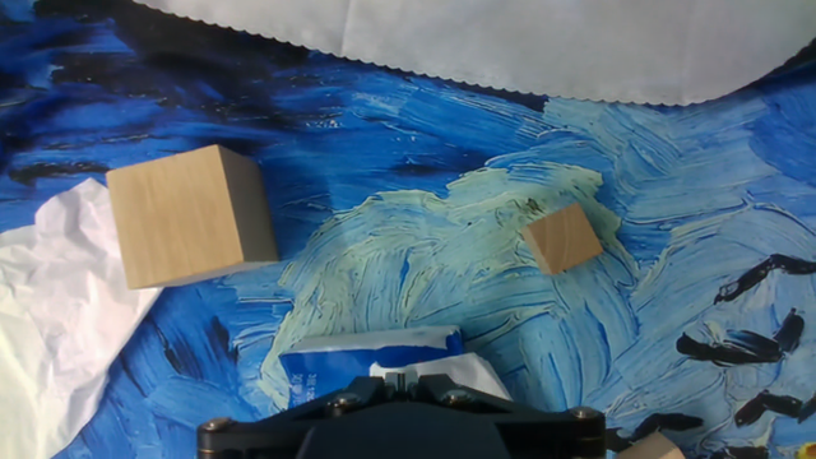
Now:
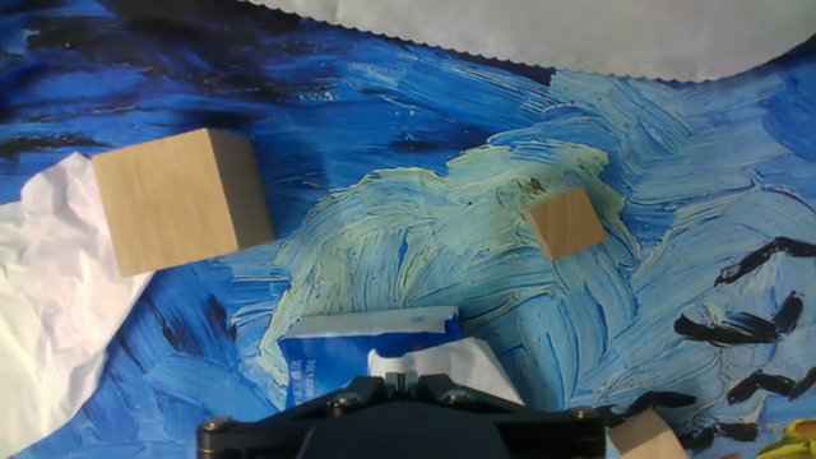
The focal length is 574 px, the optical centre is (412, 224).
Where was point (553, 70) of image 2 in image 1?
[546, 98]
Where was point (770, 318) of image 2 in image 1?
[772, 336]
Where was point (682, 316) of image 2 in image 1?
[684, 335]
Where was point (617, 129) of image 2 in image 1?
[610, 151]
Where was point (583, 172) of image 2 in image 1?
[578, 193]
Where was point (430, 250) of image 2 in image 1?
[431, 270]
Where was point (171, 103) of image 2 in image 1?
[184, 131]
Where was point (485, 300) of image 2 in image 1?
[486, 319]
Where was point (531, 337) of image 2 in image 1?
[533, 357]
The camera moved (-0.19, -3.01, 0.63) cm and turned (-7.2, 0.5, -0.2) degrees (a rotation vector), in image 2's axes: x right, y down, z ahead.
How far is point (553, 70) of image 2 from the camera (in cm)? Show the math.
Same point in image 1: (546, 98)
Lens distortion: small
With the camera's turn undone = (546, 98) rotated by (7.2, -0.5, 0.2) degrees = (546, 21)
Parallax in y = 21 − 70 = -49 px
Pixels from centre = 21 − 224 = -203 px
Depth = (focal length × move down − pixels from centre × move ahead) / parallax = (574 × (-3.01) − (-203) × 0.63) / (-49) = (-1727.74 − (-127.89)) / (-49) = -1599.85 / (-49) = 32.6 cm
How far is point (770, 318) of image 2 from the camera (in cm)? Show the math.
Same point in image 1: (772, 336)
Lens distortion: small
With the camera's turn undone = (772, 336) rotated by (7.2, -0.5, 0.2) degrees = (759, 263)
Parallax in y = 263 − 318 = -55 px
Pixels from centre = 263 − 224 = 39 px
Depth = (focal length × move down − pixels from centre × move ahead) / parallax = (574 × (-3.01) − 39 × 0.63) / (-55) = (-1727.74 − 24.57) / (-55) = -1752.31 / (-55) = 31.9 cm
